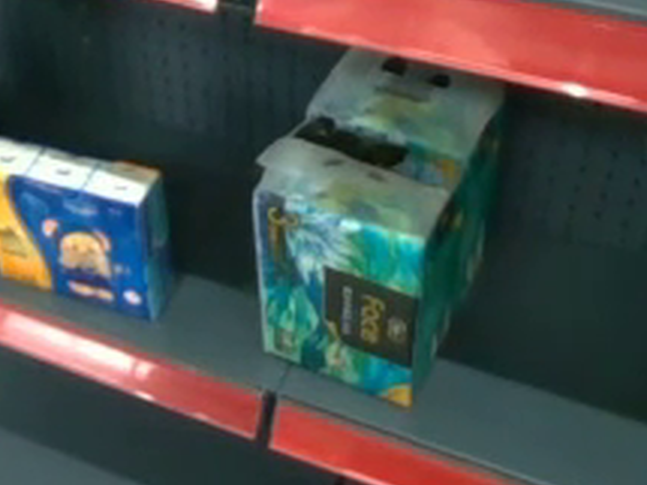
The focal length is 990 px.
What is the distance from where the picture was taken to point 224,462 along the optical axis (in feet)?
3.79

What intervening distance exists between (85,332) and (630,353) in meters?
0.46

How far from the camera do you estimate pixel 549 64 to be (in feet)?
1.65

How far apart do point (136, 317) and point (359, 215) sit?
0.26 meters

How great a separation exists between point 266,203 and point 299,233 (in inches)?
1.29

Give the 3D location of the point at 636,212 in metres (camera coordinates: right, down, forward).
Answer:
(0.279, -0.027, 0.905)

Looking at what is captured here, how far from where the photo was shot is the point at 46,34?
99.0cm

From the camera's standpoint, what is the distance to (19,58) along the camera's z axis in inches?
40.42

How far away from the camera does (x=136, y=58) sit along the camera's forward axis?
3.168 ft

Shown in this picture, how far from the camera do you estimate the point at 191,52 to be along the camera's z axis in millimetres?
937

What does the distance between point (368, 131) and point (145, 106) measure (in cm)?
33.7

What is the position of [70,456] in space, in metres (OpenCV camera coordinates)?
(-0.296, 0.250, 1.143)

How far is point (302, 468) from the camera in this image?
1158 millimetres

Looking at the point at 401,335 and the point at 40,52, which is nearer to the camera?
the point at 401,335

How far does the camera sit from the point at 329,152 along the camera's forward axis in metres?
0.72

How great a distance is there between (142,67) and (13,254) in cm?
24.1

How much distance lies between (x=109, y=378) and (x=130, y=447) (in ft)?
1.14

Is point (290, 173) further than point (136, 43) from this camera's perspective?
No

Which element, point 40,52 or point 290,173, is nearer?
point 290,173

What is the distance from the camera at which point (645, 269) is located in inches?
36.26

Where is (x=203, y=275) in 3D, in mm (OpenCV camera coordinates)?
(-110, 30, 895)
